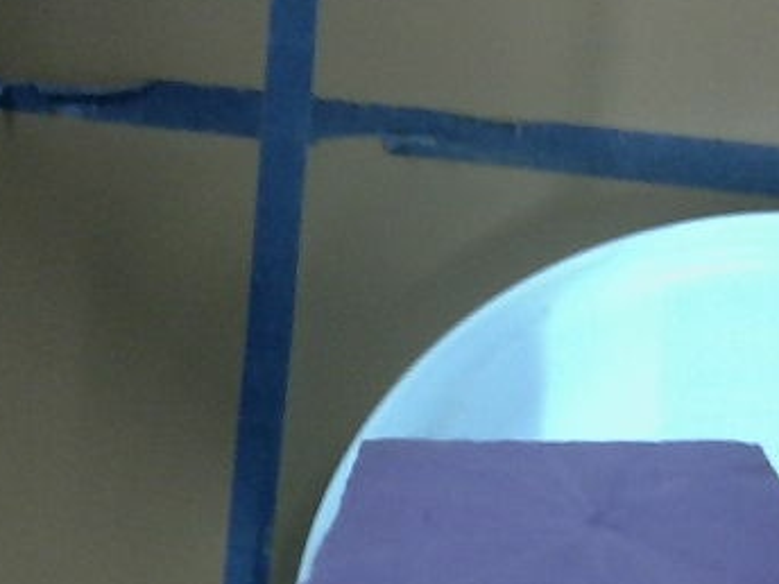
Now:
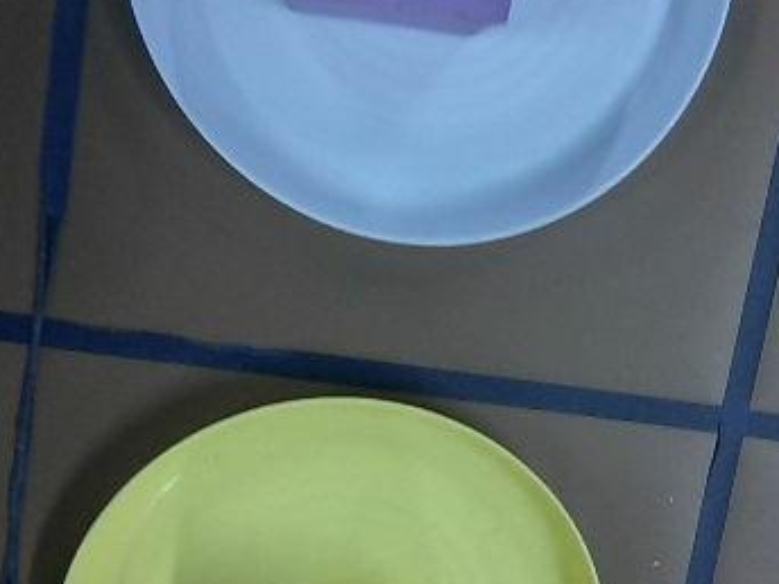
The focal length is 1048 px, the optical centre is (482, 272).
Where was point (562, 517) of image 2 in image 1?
out of view
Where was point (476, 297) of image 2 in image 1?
out of view
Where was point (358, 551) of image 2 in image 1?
out of view
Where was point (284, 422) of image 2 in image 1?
out of view
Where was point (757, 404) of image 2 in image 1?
out of view
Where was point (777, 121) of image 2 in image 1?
out of view
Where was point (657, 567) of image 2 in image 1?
out of view
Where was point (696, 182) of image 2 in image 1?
out of view
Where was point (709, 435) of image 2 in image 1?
out of view
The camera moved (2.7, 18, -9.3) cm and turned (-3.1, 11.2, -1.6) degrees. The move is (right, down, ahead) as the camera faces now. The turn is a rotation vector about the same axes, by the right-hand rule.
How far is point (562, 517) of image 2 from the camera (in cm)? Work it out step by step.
Same point in image 1: out of view, so can't triangulate
Estimated depth: about 36.9 cm
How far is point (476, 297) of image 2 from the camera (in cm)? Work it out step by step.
Same point in image 1: out of view, so can't triangulate
Estimated depth: about 36.8 cm
